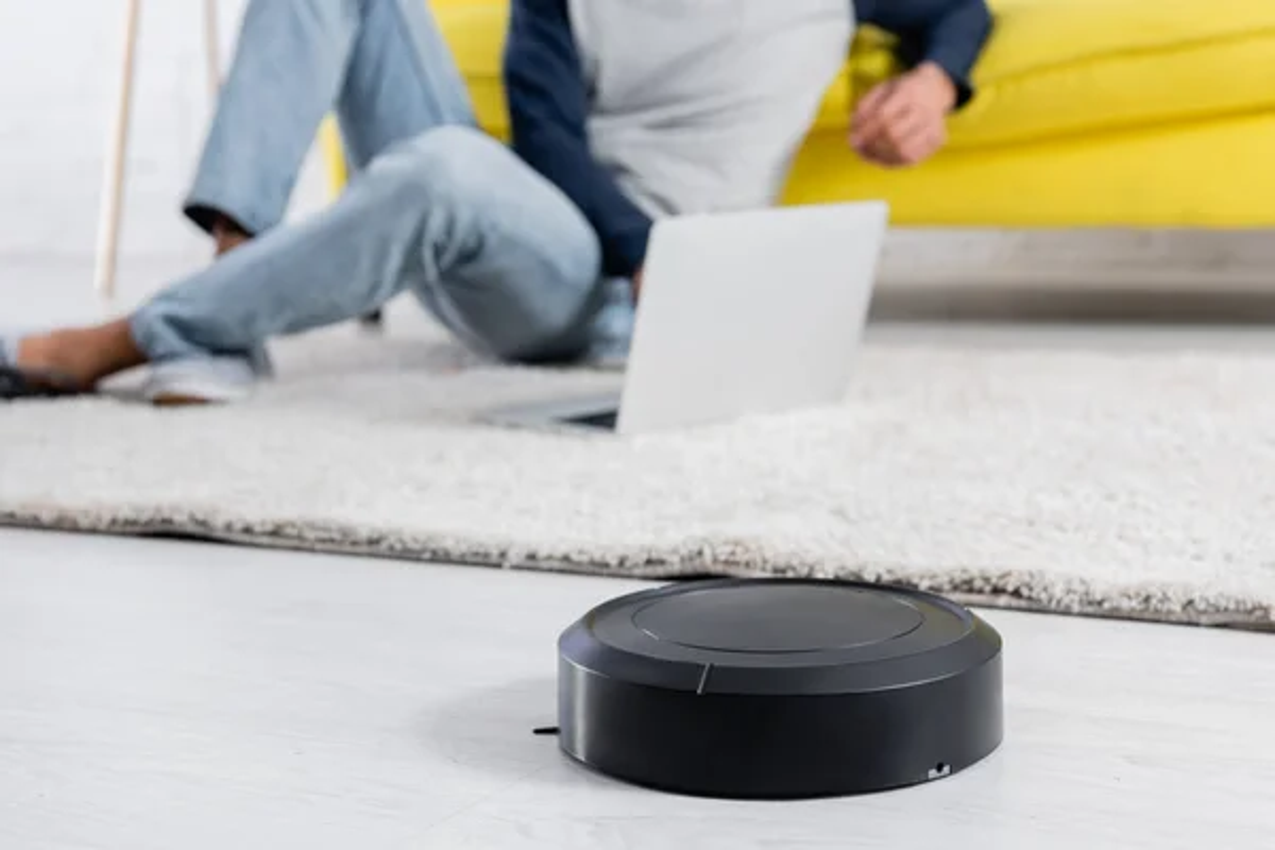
* **the vacuum cleaner top lid seen at (778,640) vs the point at (1265,156) nearer:** the vacuum cleaner top lid seen at (778,640)
* **which nearer the silver laptop seen at (740,321) or the black robot vacuum seen at (780,687):** the black robot vacuum
* **nearest pick (the point at (298,540), the point at (661,49)):** the point at (298,540)
* **range the black robot vacuum seen at (780,687) to the silver laptop seen at (740,321):** 1.17 meters
* **spatial distance the vacuum cleaner top lid seen at (778,640) to the point at (870,672):** 0.07 meters
* **the point at (870,672) depth (from camera):** 2.00 meters
